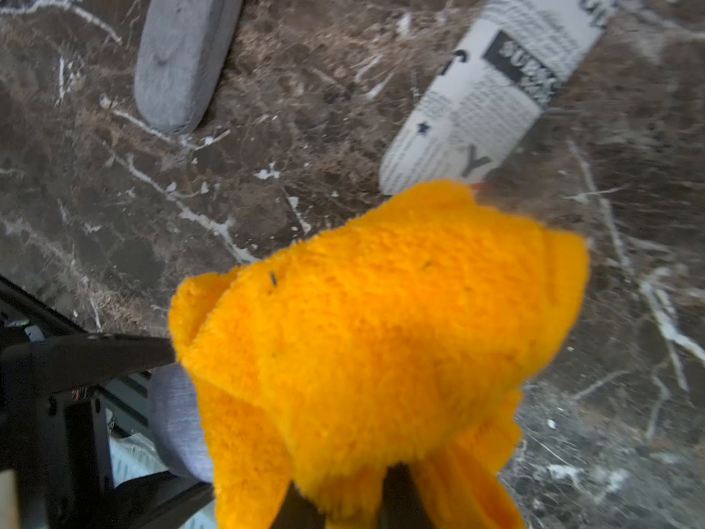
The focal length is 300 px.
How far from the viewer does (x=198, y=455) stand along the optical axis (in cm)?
14.4

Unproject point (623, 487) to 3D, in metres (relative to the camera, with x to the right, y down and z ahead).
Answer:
(0.173, 0.133, 0.190)

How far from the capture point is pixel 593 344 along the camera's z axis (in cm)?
18.9

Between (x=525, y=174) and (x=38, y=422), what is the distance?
0.897ft

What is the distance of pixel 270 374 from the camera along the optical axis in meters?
0.071

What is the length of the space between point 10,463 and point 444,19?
1.017 feet

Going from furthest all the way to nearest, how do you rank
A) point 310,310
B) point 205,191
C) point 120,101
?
1. point 120,101
2. point 205,191
3. point 310,310

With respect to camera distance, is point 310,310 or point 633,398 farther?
point 633,398

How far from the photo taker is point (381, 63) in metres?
0.215

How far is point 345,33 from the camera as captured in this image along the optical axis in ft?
0.727

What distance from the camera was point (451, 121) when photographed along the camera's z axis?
0.558ft

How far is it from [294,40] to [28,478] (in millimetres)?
282

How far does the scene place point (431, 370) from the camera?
6.9 centimetres

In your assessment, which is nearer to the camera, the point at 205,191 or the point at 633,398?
the point at 633,398

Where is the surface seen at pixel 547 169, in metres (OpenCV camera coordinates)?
(0.124, -0.057, 0.189)

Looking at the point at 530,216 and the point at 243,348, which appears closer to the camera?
the point at 243,348

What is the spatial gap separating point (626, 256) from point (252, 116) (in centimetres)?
28.4

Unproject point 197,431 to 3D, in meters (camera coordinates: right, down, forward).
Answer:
(-0.075, 0.076, 0.144)

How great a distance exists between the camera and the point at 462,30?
0.198 metres

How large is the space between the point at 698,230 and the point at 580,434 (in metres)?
0.133

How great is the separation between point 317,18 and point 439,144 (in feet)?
0.477

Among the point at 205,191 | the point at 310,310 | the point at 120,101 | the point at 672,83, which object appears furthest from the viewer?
the point at 120,101

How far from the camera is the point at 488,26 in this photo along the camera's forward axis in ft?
0.526
